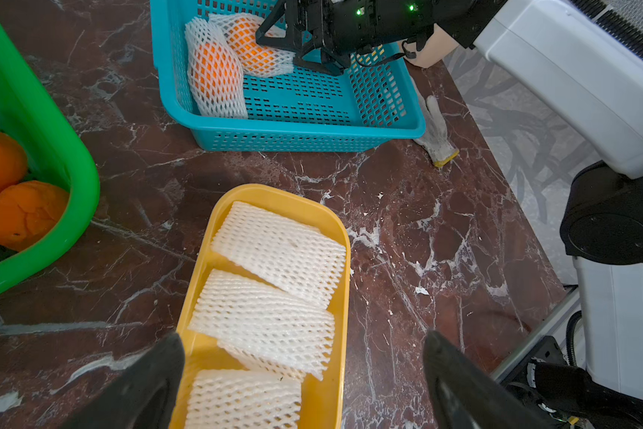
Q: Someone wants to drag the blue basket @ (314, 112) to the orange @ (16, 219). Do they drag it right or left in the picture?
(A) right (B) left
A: (B)
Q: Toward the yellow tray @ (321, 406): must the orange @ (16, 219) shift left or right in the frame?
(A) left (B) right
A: (B)
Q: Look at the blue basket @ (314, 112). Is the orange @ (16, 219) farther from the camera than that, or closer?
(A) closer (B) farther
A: (A)
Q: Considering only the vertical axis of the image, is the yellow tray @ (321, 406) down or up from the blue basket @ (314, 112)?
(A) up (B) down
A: (B)
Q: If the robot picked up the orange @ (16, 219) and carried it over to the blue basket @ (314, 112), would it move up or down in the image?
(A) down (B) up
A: (B)
